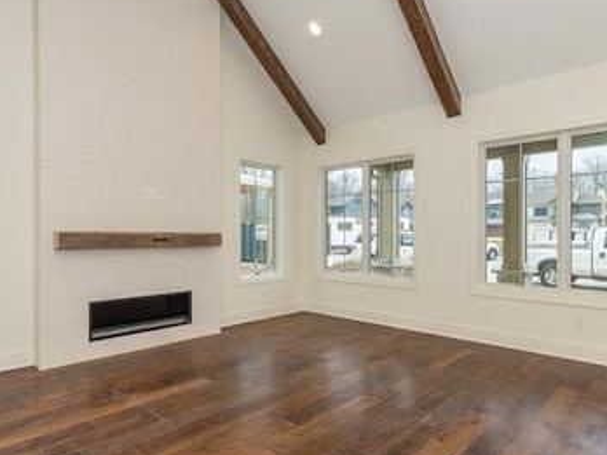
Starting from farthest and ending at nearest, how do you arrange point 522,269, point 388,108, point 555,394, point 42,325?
point 388,108 > point 522,269 > point 42,325 > point 555,394

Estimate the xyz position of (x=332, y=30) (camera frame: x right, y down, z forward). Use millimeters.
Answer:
(336, -2309, 5067)

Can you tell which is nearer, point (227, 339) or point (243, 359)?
point (243, 359)

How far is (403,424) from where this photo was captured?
2.80 metres

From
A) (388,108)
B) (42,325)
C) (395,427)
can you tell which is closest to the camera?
(395,427)

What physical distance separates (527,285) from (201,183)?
3.91m

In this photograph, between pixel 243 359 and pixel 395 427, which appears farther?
pixel 243 359

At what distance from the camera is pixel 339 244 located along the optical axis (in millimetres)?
6582

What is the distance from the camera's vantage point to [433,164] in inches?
209

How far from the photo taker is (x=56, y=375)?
146 inches

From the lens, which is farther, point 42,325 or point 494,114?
point 494,114

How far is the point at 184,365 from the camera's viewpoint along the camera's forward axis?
402 centimetres

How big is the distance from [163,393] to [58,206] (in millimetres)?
2066

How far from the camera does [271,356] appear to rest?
4.29 meters

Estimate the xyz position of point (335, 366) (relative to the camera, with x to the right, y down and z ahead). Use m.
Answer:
(0.30, 1.31, 3.97)

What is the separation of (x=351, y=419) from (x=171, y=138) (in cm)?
358

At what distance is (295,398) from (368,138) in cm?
390

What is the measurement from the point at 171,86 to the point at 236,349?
120 inches

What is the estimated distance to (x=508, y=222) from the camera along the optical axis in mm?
4843

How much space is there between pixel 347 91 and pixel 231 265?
2822 mm

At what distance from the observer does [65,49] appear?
4096 mm

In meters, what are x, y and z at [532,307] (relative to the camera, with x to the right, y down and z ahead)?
(2.42, 0.85, 4.49)

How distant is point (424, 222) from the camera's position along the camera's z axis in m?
5.40
